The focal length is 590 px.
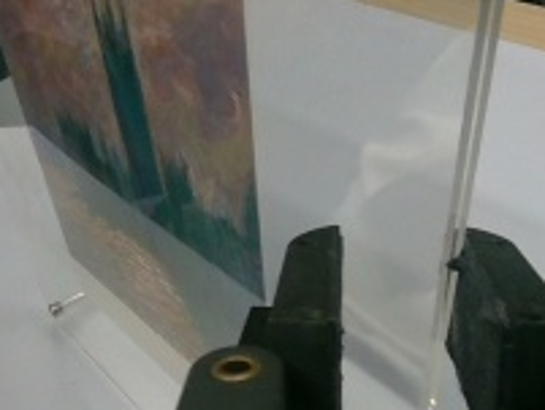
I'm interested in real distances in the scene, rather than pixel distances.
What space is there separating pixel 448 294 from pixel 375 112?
0.03m

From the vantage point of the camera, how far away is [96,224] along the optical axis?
0.811 feet

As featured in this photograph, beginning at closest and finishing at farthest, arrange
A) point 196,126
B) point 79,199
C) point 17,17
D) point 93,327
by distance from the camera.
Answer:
point 196,126 < point 17,17 < point 79,199 < point 93,327

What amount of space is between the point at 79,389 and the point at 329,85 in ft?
0.86

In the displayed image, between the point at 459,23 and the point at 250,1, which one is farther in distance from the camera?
the point at 250,1

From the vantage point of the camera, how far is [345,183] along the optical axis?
0.10 metres

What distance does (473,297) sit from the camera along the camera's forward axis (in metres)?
0.08

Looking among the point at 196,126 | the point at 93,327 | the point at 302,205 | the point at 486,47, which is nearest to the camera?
the point at 486,47

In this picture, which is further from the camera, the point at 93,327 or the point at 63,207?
the point at 93,327

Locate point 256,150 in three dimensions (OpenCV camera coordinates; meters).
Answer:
(-0.003, -0.013, 0.142)

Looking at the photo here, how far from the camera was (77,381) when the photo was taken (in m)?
0.31

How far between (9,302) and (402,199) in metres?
0.33

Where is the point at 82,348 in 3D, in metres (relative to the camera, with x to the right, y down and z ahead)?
(-0.101, 0.078, 0.328)

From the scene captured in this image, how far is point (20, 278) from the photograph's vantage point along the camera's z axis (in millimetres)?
383

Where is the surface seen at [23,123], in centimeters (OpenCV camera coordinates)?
(-10.0, -3.3, 25.6)

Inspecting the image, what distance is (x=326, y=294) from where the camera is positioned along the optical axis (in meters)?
0.08

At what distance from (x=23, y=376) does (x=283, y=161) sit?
257 mm

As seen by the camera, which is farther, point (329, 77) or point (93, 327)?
point (93, 327)

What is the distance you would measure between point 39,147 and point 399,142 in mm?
203

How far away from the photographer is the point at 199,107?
0.511ft

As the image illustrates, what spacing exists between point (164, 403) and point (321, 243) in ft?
0.72

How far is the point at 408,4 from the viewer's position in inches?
3.13

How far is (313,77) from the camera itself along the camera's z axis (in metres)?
0.10
